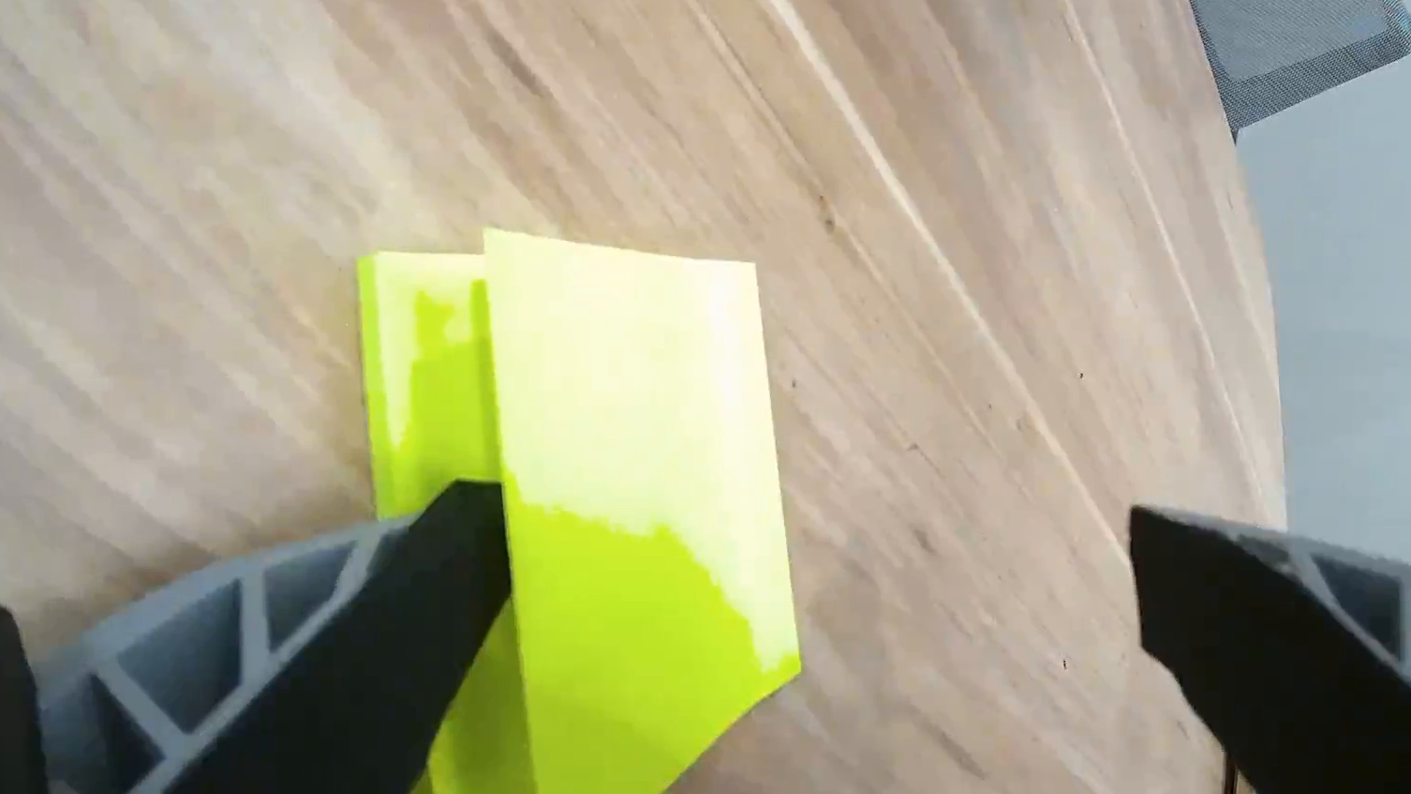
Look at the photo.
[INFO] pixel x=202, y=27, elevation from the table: 0.0 centimetres
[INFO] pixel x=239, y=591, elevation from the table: 2.4 centimetres
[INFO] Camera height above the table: 11.0 centimetres
